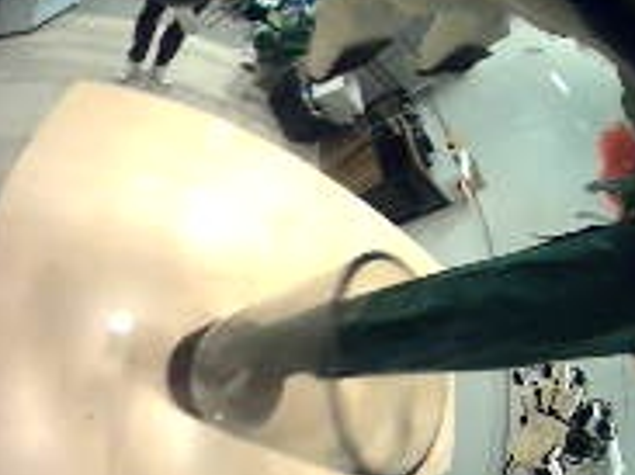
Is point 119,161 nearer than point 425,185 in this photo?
Yes

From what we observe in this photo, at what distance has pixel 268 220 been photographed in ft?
1.442

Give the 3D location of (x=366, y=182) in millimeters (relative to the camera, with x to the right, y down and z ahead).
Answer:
(287, -337, 1645)

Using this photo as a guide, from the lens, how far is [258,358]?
0.112 meters

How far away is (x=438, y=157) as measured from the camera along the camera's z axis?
60.55 inches

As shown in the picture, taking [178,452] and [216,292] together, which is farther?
[216,292]

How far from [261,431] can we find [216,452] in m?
0.204

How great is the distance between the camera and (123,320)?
0.222 m

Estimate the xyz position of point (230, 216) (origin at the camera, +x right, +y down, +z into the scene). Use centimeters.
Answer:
(-12.5, -3.6, 38.7)

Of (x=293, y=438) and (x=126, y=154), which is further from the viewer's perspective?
(x=126, y=154)

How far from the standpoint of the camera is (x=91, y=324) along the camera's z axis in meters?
0.197

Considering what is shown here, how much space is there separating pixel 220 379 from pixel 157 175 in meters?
0.313

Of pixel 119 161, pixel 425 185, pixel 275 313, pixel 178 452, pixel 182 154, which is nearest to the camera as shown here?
pixel 275 313

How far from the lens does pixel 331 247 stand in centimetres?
52.9

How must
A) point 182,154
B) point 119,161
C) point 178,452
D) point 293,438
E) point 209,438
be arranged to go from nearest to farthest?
point 293,438 < point 178,452 < point 209,438 < point 119,161 < point 182,154

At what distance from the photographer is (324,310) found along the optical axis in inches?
3.80

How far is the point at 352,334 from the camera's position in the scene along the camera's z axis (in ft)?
0.285

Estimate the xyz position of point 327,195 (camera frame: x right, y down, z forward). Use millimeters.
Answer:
(23, -90, 595)

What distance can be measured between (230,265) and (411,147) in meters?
1.439

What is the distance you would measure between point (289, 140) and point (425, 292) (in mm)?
2021

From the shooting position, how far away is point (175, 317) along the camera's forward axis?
264 mm

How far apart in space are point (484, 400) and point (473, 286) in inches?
56.13

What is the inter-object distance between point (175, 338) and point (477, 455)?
1.457 meters
